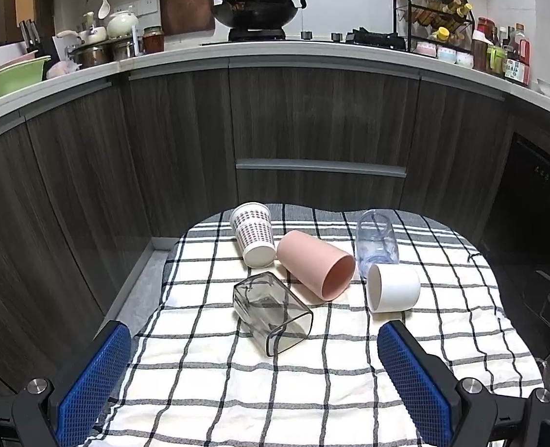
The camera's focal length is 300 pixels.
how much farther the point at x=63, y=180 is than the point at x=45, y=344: 9.5 centimetres
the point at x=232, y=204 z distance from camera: 110.6 centimetres
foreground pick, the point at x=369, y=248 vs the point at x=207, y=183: the point at x=369, y=248
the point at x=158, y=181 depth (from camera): 106.7 centimetres
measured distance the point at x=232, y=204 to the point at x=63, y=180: 61.1 centimetres
